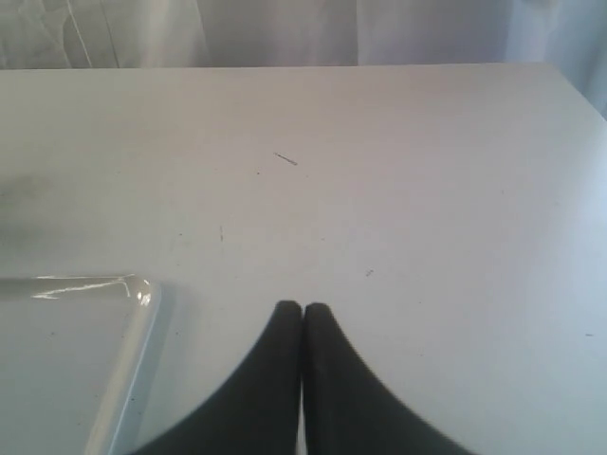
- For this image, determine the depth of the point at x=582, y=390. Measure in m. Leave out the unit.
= 0.269
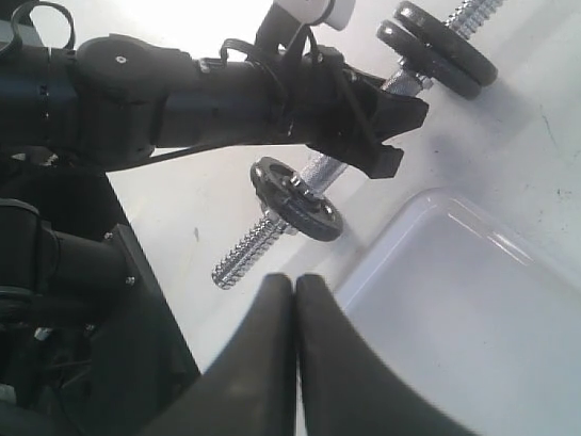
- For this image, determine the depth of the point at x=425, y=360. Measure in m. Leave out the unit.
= 0.385
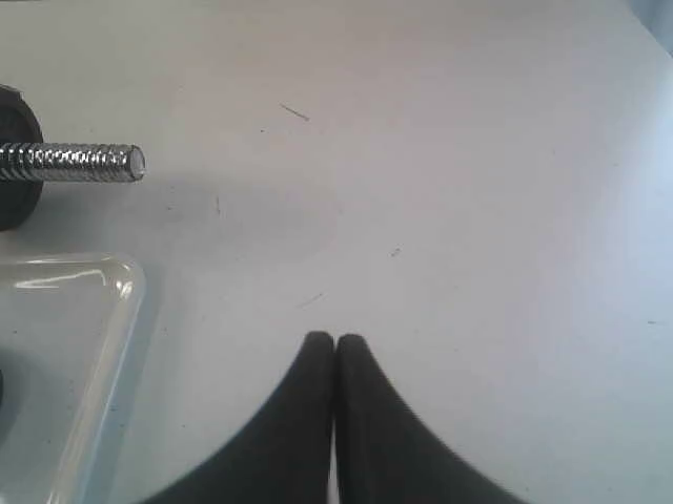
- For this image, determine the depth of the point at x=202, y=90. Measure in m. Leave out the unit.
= 0.483
